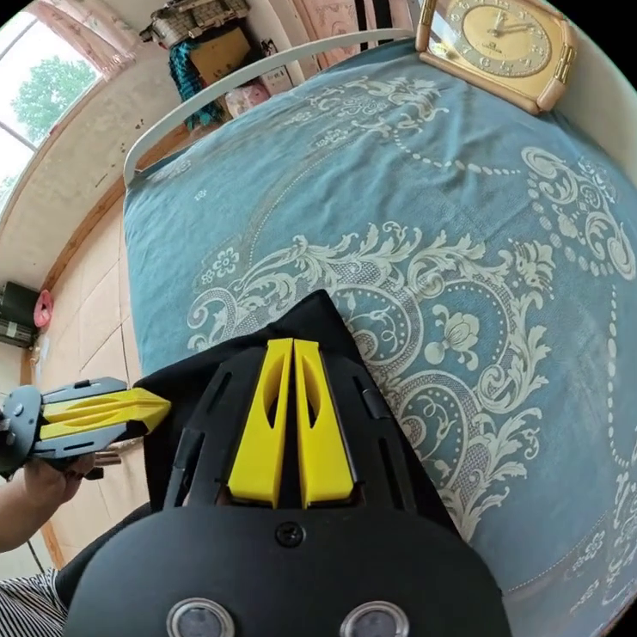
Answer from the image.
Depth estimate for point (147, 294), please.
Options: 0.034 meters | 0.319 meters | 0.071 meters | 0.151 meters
0.319 meters
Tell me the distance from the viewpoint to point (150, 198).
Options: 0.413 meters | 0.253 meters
0.413 meters
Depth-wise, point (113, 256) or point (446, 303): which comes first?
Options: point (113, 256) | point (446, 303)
point (446, 303)
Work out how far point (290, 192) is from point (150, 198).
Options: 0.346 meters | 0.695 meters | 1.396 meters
0.346 meters
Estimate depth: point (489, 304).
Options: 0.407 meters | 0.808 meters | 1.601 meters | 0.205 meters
0.205 meters
